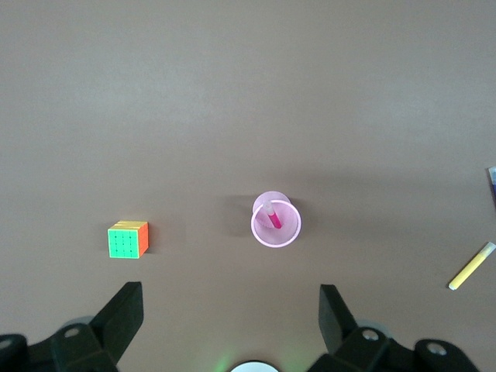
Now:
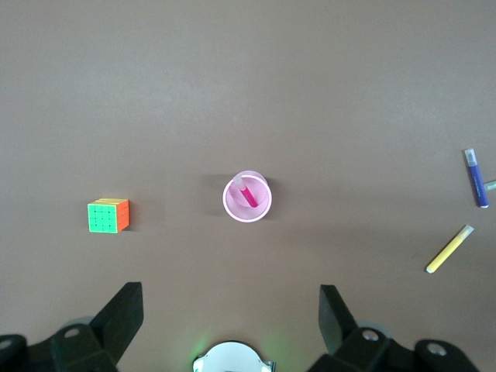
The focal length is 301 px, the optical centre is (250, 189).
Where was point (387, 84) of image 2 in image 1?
[412, 103]
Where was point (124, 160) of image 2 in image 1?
[143, 182]
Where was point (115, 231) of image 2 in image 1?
[137, 256]
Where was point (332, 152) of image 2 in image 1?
[357, 172]
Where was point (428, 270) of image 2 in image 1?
[451, 287]
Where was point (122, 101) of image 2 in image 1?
[140, 122]
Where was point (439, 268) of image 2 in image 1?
[462, 285]
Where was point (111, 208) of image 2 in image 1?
[132, 233]
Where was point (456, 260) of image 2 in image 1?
[478, 277]
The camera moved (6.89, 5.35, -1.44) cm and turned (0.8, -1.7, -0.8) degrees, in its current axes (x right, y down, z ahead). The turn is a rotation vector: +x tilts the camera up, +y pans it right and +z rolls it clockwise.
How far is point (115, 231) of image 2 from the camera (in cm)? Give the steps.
In image 1: (137, 256)
Lens distortion: small
Corrected for the turn = (137, 256) rotated by (-0.8, 1.7, 0.8) degrees = (146, 258)
Parallax in x = 146 - 115 = 31 px
Pixels from centre = 146 - 250 = -104 px
Depth = (focal length * move right - pixels from centre * move ahead) / parallax = (301 * 6.89 - (-104) * (-1.44)) / 31 = (2073.89 - 149.76) / 31 = 1924.13 / 31 = 62.1 cm
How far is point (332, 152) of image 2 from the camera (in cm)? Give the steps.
In image 1: (357, 172)
Lens distortion: small
Corrected for the turn = (357, 172) rotated by (-0.8, 1.7, 0.8) degrees = (367, 178)
Parallax in x = 367 - 332 = 35 px
Pixels from centre = 367 - 250 = 117 px
Depth = (focal length * move right - pixels from centre * move ahead) / parallax = (301 * 6.89 - 117 * (-1.44)) / 35 = (2073.89 - (-168.48)) / 35 = 2242.37 / 35 = 64.1 cm
